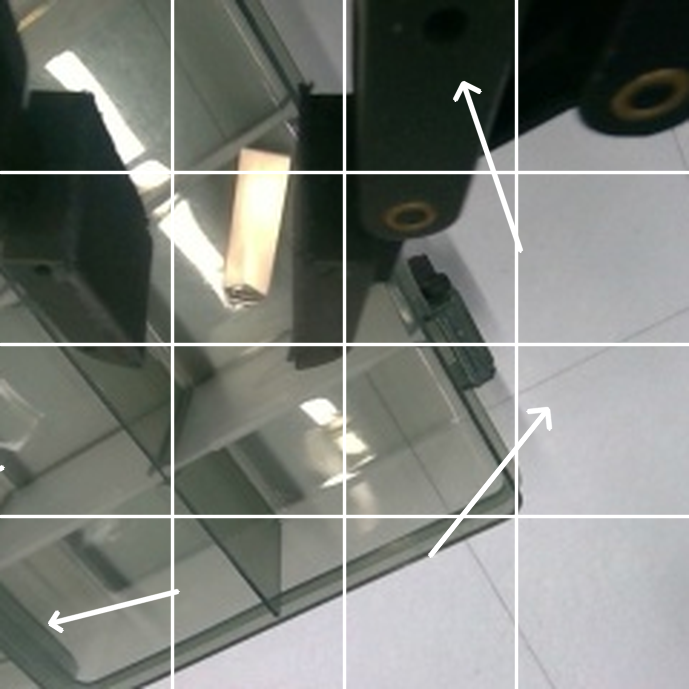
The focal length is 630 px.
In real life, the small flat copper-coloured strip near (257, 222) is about 37mm long.
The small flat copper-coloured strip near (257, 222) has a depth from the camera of 149mm.
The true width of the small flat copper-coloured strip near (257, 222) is 12mm.
